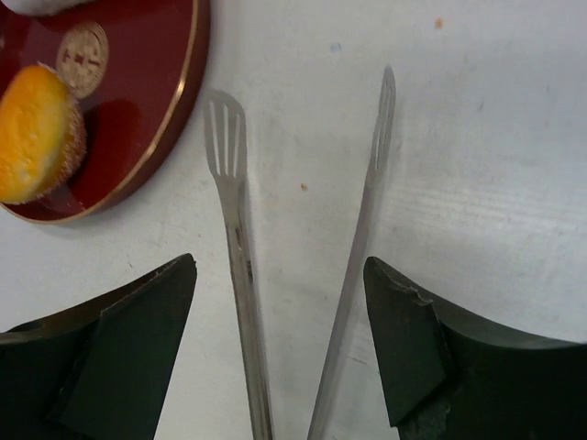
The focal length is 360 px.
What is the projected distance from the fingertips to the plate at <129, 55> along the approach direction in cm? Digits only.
21.8

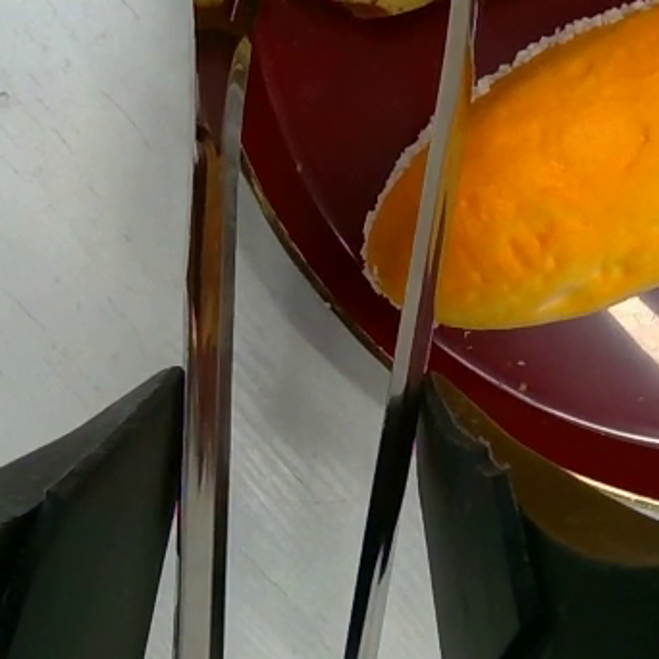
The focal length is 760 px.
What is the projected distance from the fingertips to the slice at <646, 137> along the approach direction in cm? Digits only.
4.0

